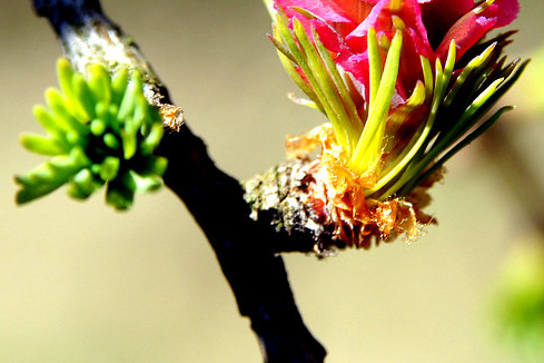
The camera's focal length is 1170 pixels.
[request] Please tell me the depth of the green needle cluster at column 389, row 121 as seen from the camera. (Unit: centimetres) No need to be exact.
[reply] 6 cm
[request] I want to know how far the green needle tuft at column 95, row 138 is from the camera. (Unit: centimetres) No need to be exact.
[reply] 6 cm
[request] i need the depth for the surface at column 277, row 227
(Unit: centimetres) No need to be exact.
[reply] 6 cm
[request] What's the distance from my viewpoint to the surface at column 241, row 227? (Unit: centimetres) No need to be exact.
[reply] 6 cm
